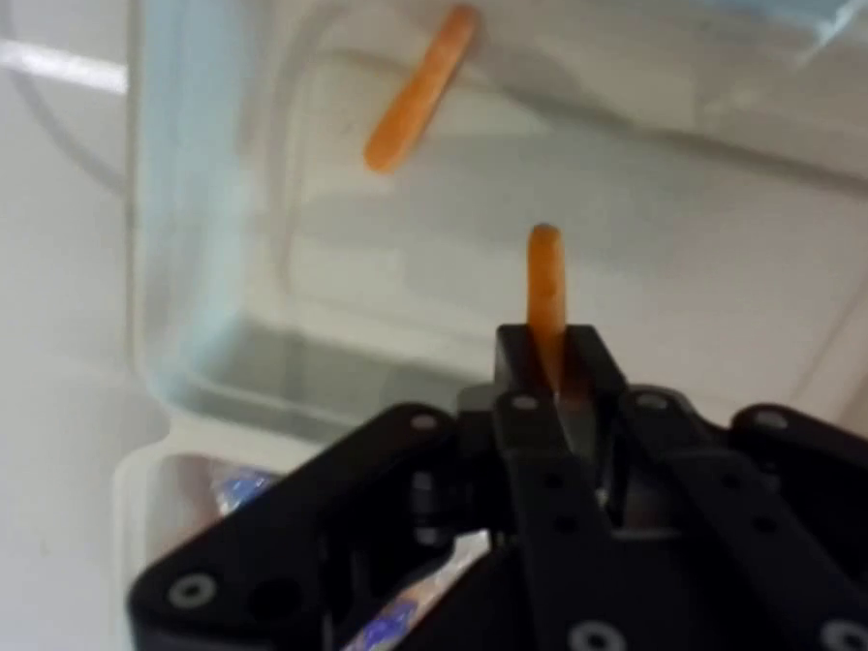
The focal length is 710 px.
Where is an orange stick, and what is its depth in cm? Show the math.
Pixel: (403, 124)
Edge pixels: (374, 169), (476, 10)
Apparent size = √((476 − 374)² + (169 − 10)²) = 189 px
Actual size ≈ 4.5 cm
Distance from the camera = focal length × actual size / apparent size = 710 × 4.5 / 189 = 16.9 cm
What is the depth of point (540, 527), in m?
0.088
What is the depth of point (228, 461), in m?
0.223
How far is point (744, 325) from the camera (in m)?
0.207
